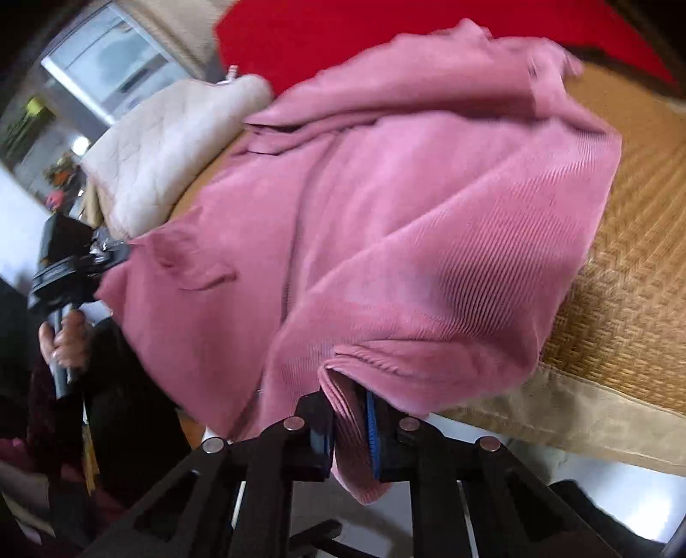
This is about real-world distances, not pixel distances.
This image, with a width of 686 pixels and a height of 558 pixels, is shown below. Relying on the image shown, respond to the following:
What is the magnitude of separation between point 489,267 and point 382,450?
2.46 inches

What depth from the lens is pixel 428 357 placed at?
0.272 feet

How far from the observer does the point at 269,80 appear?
494 millimetres

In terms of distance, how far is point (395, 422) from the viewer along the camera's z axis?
7.8 cm

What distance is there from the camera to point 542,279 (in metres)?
0.066

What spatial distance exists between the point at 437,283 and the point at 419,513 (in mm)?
66

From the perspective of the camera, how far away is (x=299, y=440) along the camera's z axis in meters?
0.070

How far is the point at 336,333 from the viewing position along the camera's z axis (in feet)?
0.341

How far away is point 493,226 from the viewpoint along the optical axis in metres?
0.072

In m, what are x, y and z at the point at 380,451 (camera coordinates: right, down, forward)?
(0.009, 0.042, 0.066)

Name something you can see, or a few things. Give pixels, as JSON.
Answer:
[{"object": "cream quilted cover", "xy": [163, 146]}]

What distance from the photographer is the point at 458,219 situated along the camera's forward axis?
79mm

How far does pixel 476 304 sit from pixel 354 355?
4.5cm

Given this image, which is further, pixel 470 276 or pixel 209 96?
pixel 209 96

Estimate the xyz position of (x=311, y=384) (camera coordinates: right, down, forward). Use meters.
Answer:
(-0.016, 0.036, 0.111)

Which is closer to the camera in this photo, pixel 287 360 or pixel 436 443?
pixel 436 443

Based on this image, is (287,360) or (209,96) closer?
(287,360)

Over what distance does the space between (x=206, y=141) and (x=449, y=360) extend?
26.10 inches
